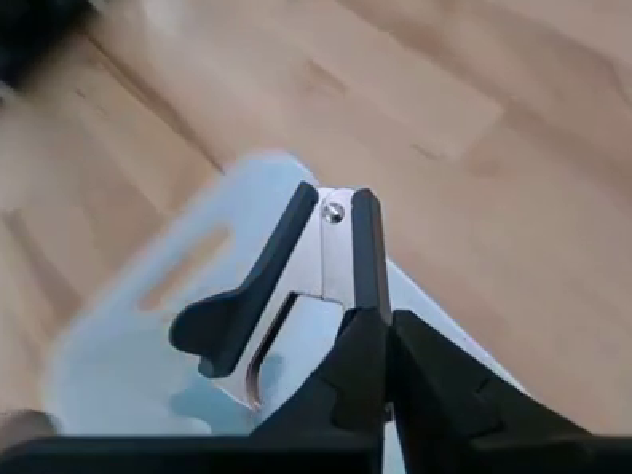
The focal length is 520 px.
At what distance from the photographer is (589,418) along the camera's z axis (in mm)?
205

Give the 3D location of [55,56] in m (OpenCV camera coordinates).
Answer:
(-0.223, -0.155, 0.456)

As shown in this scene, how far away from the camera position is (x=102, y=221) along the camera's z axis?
0.354m

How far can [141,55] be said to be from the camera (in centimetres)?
41.1

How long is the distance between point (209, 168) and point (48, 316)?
141 mm

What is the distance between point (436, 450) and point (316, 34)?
32.3cm

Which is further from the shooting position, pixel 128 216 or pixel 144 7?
pixel 144 7

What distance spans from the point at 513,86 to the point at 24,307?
33.5 centimetres

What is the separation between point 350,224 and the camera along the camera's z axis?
12.4 cm

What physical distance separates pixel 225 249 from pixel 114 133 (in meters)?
0.195

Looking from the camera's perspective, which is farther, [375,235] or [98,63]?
[98,63]

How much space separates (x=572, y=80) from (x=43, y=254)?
35.0 centimetres

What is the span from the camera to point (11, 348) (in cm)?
34.1

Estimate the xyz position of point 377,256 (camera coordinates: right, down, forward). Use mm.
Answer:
(15, 5, 120)

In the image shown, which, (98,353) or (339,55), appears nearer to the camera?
(98,353)

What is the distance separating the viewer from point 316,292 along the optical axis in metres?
0.123

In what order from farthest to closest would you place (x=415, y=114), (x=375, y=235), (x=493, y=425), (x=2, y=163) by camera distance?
(x=2, y=163) → (x=415, y=114) → (x=375, y=235) → (x=493, y=425)

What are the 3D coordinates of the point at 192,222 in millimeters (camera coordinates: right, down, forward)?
(-52, -6, 221)

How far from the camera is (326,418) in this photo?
62 millimetres

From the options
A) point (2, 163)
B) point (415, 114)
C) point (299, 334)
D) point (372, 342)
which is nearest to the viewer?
point (372, 342)

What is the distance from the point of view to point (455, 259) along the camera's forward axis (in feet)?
0.827

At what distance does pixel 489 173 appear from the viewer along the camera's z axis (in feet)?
0.864

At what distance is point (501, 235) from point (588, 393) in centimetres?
8.1
